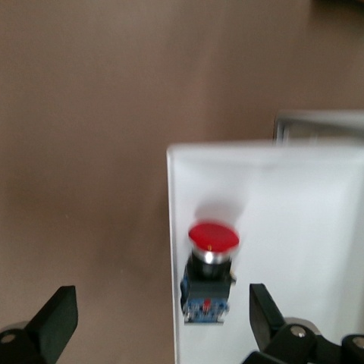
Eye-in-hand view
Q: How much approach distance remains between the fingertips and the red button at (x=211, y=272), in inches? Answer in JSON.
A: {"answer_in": 1.7}
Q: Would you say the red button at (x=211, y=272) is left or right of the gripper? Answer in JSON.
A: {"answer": "right"}
